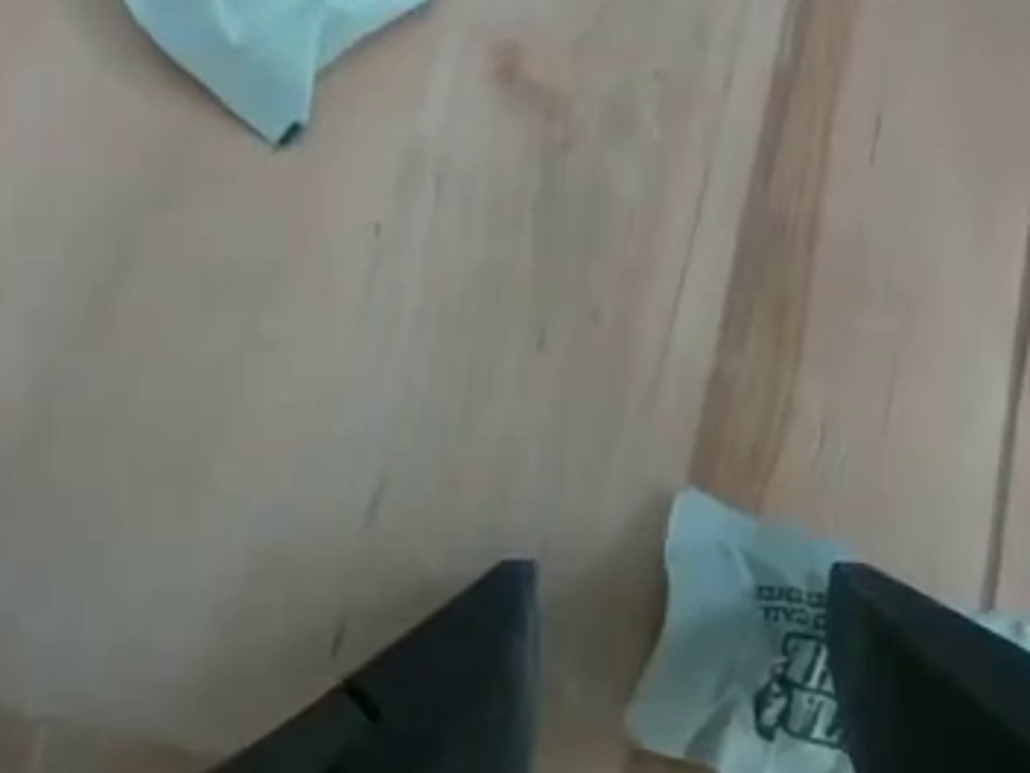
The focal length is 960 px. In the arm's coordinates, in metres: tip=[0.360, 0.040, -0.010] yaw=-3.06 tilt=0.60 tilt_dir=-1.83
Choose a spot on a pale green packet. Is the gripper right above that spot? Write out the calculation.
Pale green packet: pixel (730, 710)
Spot straight below the gripper: (691, 614)
Gap right in the picture ≈ 0.005 m
Gap up in the picture ≈ -0.011 m
Picture right, in the arm's axes = (cos(yaw), sin(yaw)) = (cos(-3.06), sin(-3.06)) = (-0.997, -0.082)
Picture up, in the arm's axes = (-sin(yaw), cos(yaw)) = (0.082, -0.997)
Move = gap right × picture right + gap up × picture up = 0.005 × (-0.997, -0.082) + (-0.011) × (0.082, -0.997) = (-0.006, 0.011) m
Target = tip + move = (0.360, 0.040) + (-0.006, 0.011) = (0.354, 0.051) m
Length of the move = √((-0.006)² + 0.011²) = 0.013 m
Lined up (within 0.02 m)? 0.013 < 0.02, so yes
